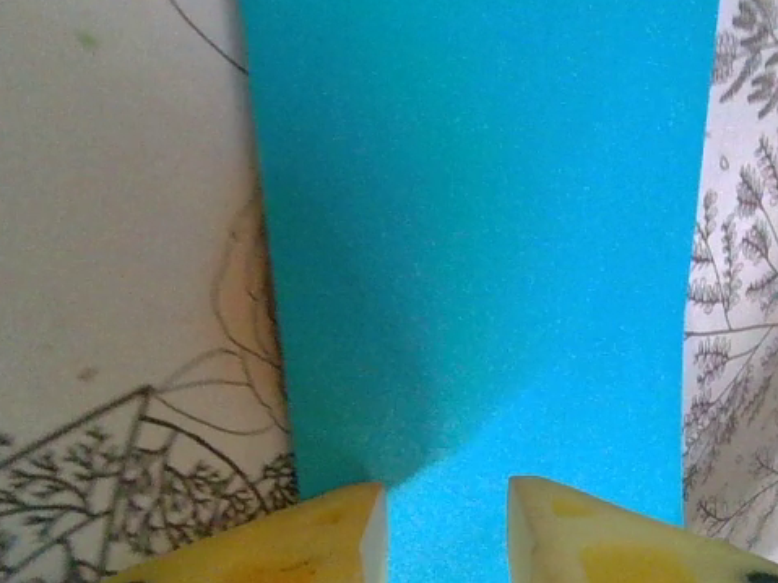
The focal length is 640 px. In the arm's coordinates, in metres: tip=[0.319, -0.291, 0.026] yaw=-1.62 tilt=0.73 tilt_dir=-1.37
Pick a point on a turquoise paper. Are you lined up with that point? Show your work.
Turquoise paper: at (483, 62)
Going straight down, the gripper lands at: (418, 489)
Offset right in the image ≈ 0.011 m
Offset up in the image ≈ 0.064 m
Image right, in the arm's axes = (cos(yaw), sin(yaw)) = (cos(-1.62), sin(-1.62)) = (-0.049, -0.999)
Image up, in the arm's axes = (-sin(yaw), cos(yaw)) = (0.999, -0.049)
Move = offset right × image right + offset up × image up = 0.011 × (-0.049, -0.999) + 0.064 × (0.999, -0.049) = (0.063, -0.014) m
Target = tip + move = (0.319, -0.291) + (0.063, -0.014) = (0.382, -0.305) m
Distance to move = √(0.063² + (-0.014)²) = 0.065 m
Lined up (within 0.02 m)? 0.065 ≥ 0.02, so no
